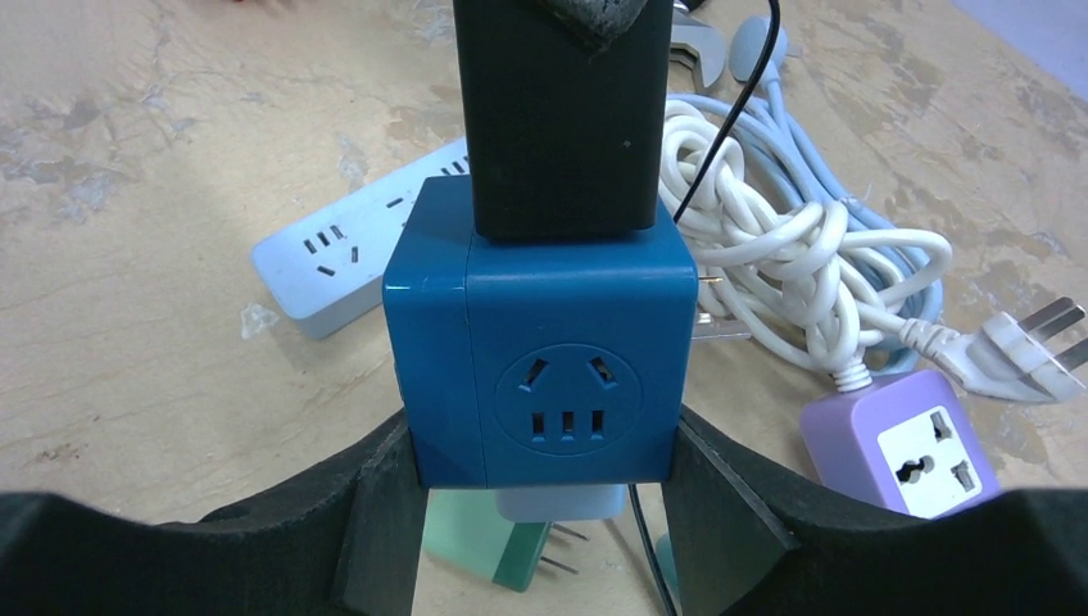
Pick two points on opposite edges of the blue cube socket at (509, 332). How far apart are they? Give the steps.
Physical size ≈ 5.6 cm
Edge pixels: (389, 332), (690, 332)
Size in pixels = 690 − 389 = 301 px
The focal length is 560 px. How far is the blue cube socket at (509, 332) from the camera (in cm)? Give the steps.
Distance = focal length × physical size / size in pixels = 560 × 5.6 / 301 = 10.4 cm
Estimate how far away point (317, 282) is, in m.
0.23
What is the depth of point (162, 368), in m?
0.23
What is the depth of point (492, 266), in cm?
10.2
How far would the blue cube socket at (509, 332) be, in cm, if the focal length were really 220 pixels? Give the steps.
Distance = focal length × physical size / size in pixels = 220 × 5.6 / 301 = 4.1 cm
